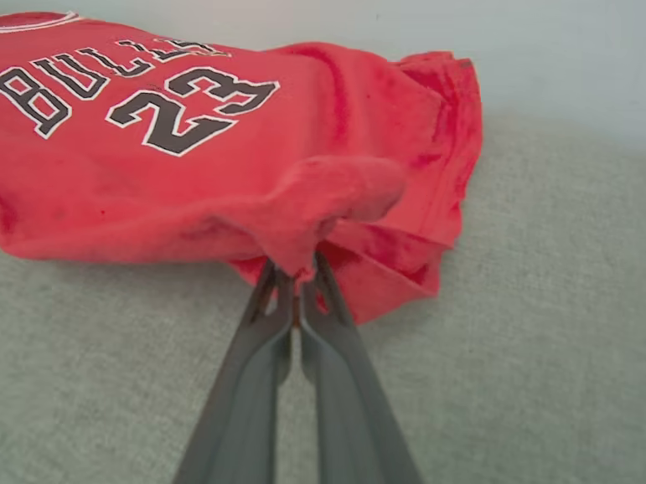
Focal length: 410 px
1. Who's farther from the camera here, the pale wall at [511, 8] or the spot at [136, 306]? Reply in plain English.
The pale wall at [511, 8].
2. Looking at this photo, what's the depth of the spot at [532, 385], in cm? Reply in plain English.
I'd say 16.7 cm.
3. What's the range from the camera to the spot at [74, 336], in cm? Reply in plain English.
Maybe 15.7 cm.
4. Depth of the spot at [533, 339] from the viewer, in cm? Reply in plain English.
Close to 17.9 cm.
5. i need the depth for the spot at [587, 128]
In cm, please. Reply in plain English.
Close to 41.2 cm.
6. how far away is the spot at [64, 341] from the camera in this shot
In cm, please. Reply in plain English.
Close to 15.5 cm.
